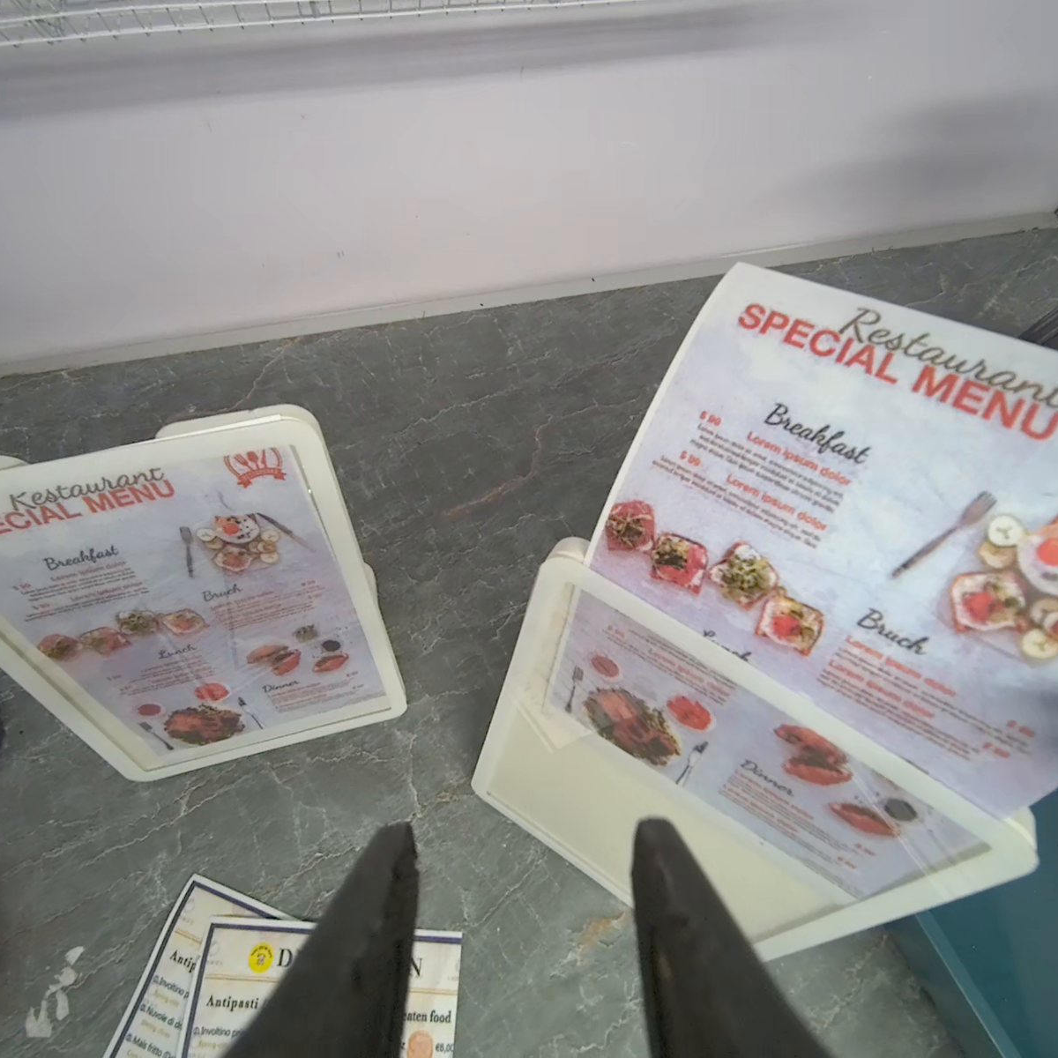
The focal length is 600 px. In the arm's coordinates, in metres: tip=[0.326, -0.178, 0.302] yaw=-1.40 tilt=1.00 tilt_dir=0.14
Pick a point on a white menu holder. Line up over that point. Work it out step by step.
White menu holder: pixel (572, 791)
Going straight down, the gripper lands at: (488, 886)
Offset right in the image: about 0.041 m
Offset up in the image: about 0.038 m
Image right, in the arm's axes = (cos(yaw), sin(yaw)) = (cos(-1.40), sin(-1.40)) = (0.170, -0.985)
Image up, in the arm's axes = (-sin(yaw), cos(yaw)) = (0.985, 0.170)
Move = offset right * image right + offset up * image up = 0.041 * (0.170, -0.985) + 0.038 * (0.985, 0.170) = (0.044, -0.034) m
New position = tip + move = (0.326, -0.178) + (0.044, -0.034) = (0.370, -0.212) m
Distance to move = sqrt(0.044^2 + (-0.034)^2) = 0.056 m
Already lined up (within 0.02 m)? 0.056 >= 0.02, so no
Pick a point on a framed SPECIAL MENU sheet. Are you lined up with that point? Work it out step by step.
Framed SPECIAL MENU sheet: pixel (155, 575)
Going straight down, the gripper lands at: (488, 886)
Offset right in the image: about -0.148 m
Offset up in the image: about 0.107 m
Image right, in the arm's axes = (cos(yaw), sin(yaw)) = (cos(-1.40), sin(-1.40)) = (0.170, -0.985)
Image up, in the arm's axes = (-sin(yaw), cos(yaw)) = (0.985, 0.170)
Move = offset right * image right + offset up * image up = -0.148 * (0.170, -0.985) + 0.107 * (0.985, 0.170) = (0.080, 0.164) m
New position = tip + move = (0.326, -0.178) + (0.080, 0.164) = (0.406, -0.014) m
Distance to move = sqrt(0.080^2 + 0.164^2) = 0.182 m
Lined up (within 0.02 m)? 0.182 >= 0.02, so no
